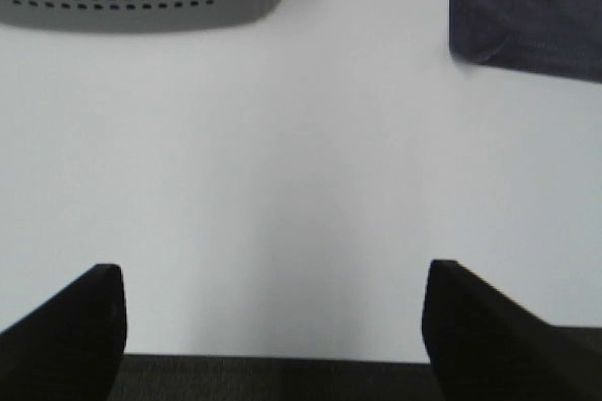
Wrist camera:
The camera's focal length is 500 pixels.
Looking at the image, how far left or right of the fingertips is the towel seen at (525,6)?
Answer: Approximately 199mm right.
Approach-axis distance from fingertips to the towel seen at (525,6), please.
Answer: Around 308mm to go.
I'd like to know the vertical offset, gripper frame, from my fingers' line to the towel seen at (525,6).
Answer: That's 49mm up, gripper frame.
